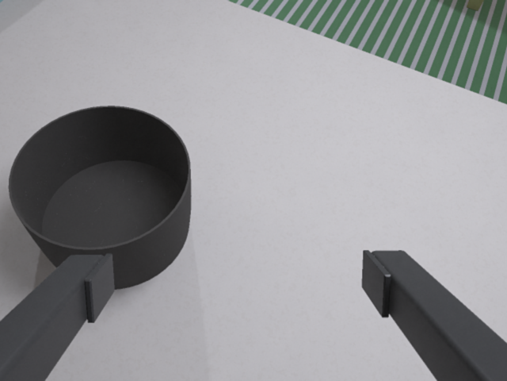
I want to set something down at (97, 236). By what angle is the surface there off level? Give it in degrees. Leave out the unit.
0
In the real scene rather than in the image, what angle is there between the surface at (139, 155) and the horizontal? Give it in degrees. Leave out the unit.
86
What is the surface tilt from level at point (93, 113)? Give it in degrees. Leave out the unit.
89
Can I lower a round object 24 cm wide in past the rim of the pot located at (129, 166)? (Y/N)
N
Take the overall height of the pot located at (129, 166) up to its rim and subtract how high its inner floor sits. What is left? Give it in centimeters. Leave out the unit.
6
